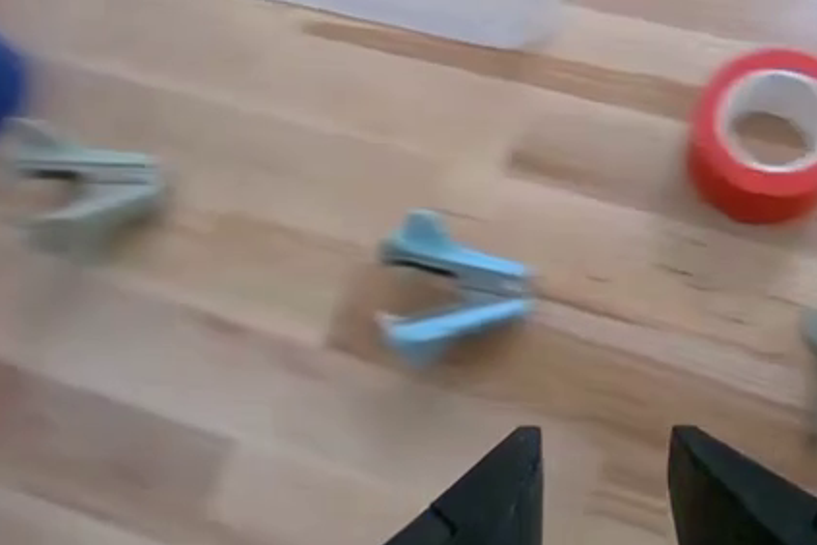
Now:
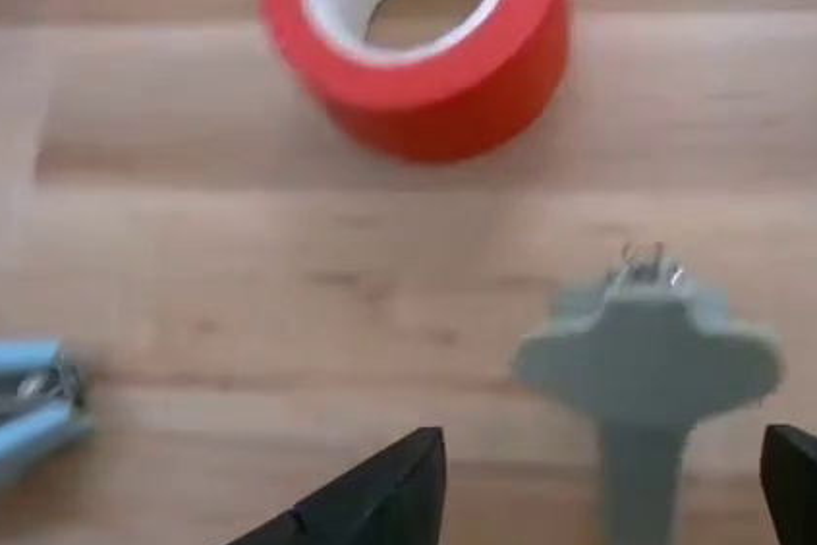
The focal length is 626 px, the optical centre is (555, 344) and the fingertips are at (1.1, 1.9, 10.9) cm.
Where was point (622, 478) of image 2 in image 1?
out of view
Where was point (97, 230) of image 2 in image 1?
[540, 208]
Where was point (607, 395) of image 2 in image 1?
out of view
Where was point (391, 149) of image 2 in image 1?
[723, 209]
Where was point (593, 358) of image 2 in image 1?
out of view
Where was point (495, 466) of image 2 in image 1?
[749, 395]
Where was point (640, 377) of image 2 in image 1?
out of view
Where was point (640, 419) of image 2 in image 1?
out of view
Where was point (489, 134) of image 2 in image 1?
[787, 216]
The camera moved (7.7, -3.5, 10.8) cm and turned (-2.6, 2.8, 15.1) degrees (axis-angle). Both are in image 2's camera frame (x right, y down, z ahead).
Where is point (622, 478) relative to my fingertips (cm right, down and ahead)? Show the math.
In image 1: out of view, so can't triangulate
Depth by eye ≈ 10.4 cm
Right of the camera = (x − centre x) × depth / focal length = (622 − 555) × 10.4 / 626 = 1.1 cm
Down from the camera = (y − centre y) × depth / focal length = (478 − 344) × 10.4 / 626 = 2.2 cm
From the fingertips = (right, down, depth) − fingertips = (1.1, 2.2, 10.4) − (1.1, 1.9, 10.9) = (0.0, 0.3, -0.5) cm
Is that point where the fingertips would close? yes
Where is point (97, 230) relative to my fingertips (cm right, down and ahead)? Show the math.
In image 1: (540, 208)
Lens distortion: small
Without the rotation = (540, 208) rotated by (2.6, -2.8, -15.1) degrees = (470, 190)
Parallax in x = 470 − 97 = 373 px
Pixels from centre = 470 − 555 = -85 px
Depth = (focal length × move right − pixels from centre × move ahead) / parallax = (626 × 7.7 − (-85) × 10.8) / 373 = (4820.2 − (-918)) / 373 = 5738.2 / 373 = 15.4 cm
Right of the camera = (x − centre x) × depth / focal length = (97 − 555) × 15.4 / 626 = -11.3 cm
Down from the camera = (y − centre y) × depth / focal length = (230 − 344) × 15.4 / 626 = -2.8 cm
From the fingertips = (right, down, depth) − fingertips = (-11.3, -2.8, 15.4) − (1.1, 1.9, 10.9) = (-12.4, -4.7, 4.5) cm
Is that point where the fingertips would close? no
